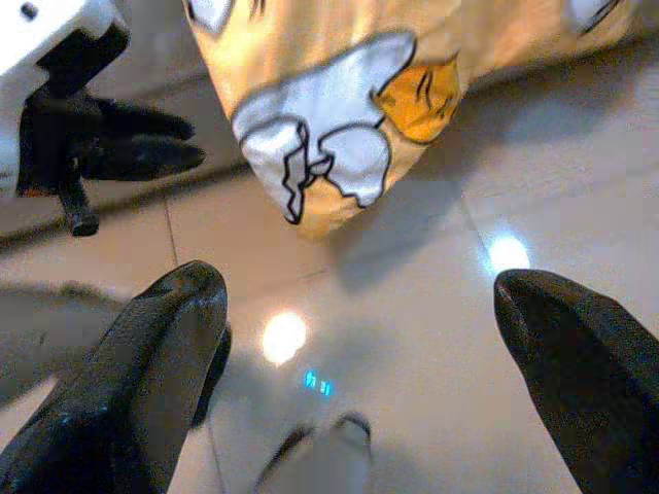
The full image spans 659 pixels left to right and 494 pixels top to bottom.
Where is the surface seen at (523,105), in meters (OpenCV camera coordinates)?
(0.404, -0.288, 0.862)

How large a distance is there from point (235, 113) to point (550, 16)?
395 mm

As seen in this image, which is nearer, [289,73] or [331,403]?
[289,73]

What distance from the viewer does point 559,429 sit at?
0.266 feet

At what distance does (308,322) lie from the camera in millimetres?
701

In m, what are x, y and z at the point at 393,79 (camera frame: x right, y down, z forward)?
(0.067, -0.167, 0.423)

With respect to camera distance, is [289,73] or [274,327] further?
[274,327]

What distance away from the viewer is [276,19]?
35.7cm

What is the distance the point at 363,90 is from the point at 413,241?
0.38 meters

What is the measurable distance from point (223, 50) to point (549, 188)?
66.5cm

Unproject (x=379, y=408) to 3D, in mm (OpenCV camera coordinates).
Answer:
(79, 250, 642)

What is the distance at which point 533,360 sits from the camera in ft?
0.29

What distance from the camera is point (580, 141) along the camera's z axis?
0.84 m

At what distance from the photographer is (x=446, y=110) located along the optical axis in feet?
1.57

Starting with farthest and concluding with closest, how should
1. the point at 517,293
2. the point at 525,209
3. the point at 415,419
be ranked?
the point at 525,209 → the point at 415,419 → the point at 517,293

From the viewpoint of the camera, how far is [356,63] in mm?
401

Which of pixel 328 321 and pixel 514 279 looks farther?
pixel 328 321

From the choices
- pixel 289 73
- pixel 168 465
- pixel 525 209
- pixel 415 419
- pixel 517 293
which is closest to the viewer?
pixel 168 465

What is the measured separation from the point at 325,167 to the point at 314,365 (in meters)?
0.36

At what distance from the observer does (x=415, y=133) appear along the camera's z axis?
1.531ft

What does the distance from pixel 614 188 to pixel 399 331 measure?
516mm

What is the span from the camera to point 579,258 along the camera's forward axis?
735mm

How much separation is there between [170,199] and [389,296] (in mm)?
451
